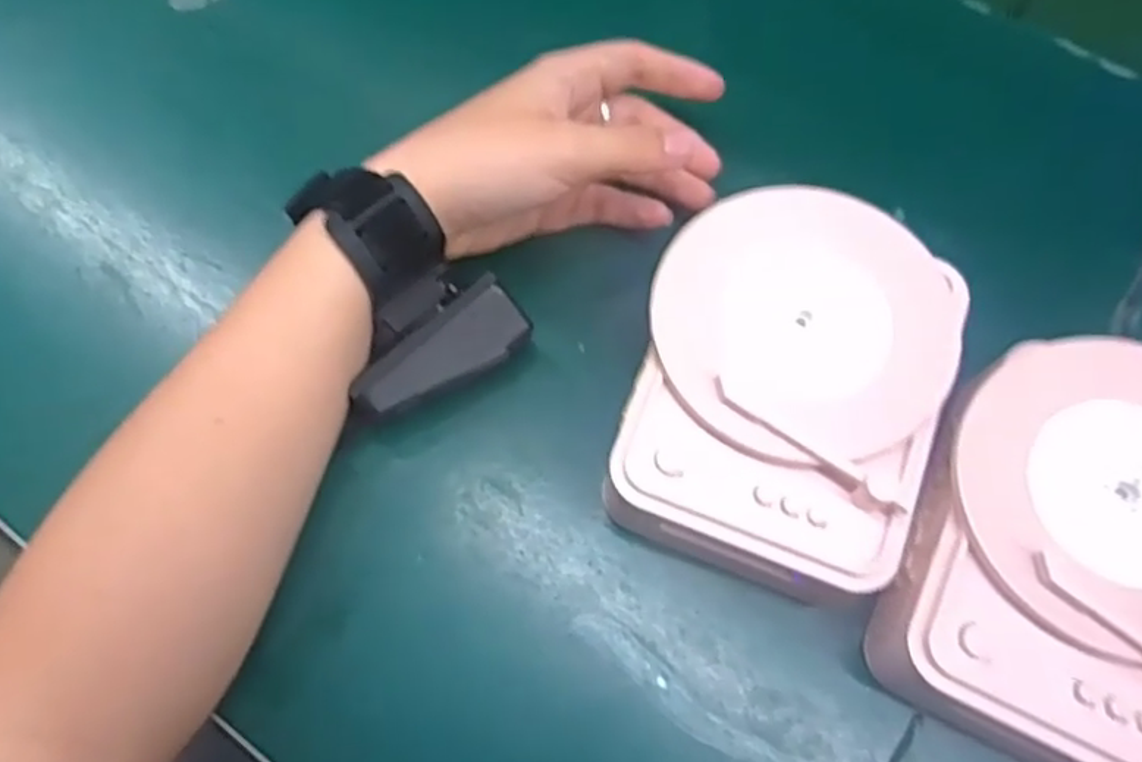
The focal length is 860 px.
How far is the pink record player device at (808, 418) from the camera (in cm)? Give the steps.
Edges: (849, 195), (733, 571)
Actual size ≈ 14.2 cm
Size in the image = sqrt((849 - 733)^2 + (571 - 195)^2) = 393 px
Depth = focal length * actual size / size in the image = 860 * 14.2 / 393 = 31.1 cm
